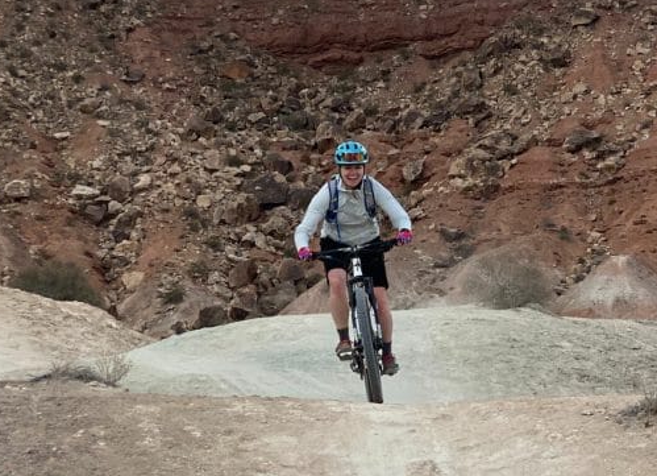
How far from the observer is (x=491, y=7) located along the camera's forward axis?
42.4m

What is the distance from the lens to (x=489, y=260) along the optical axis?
30.8m

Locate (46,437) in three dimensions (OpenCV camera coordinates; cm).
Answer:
(-164, 116, 640)

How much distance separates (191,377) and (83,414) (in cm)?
339

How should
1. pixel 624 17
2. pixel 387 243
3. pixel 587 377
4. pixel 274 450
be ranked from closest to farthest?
pixel 274 450 < pixel 387 243 < pixel 587 377 < pixel 624 17

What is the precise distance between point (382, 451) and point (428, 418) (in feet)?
3.04

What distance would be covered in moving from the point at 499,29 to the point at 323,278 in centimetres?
1512

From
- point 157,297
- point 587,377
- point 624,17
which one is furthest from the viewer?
point 624,17

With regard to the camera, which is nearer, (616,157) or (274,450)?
(274,450)

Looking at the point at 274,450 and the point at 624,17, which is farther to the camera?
the point at 624,17

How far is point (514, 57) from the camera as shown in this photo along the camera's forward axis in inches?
1549

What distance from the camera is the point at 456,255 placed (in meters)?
32.2

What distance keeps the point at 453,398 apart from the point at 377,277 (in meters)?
1.98

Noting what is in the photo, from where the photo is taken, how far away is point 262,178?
35927mm

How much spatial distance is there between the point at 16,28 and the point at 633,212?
22.5m

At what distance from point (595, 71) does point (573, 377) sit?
2680 centimetres

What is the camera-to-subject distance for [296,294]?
3125cm

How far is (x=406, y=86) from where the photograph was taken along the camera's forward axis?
4170 cm

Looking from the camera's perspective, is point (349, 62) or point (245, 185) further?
point (349, 62)

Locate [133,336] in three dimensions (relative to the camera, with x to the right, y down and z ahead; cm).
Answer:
(-330, 167, 1863)

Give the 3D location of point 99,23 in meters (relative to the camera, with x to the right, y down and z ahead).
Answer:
(-8.63, -8.08, 41.75)

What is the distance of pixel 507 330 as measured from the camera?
1292cm

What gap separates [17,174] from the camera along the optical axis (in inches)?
1368
